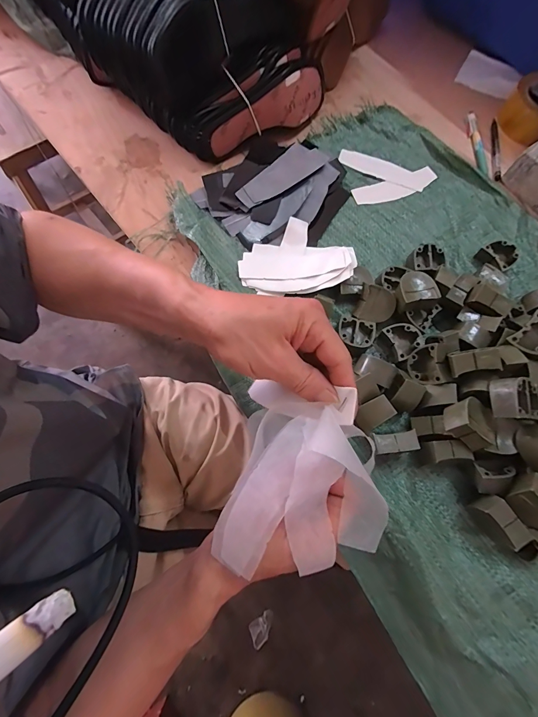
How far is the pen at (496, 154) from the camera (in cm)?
52.1
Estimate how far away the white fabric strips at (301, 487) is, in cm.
23.0
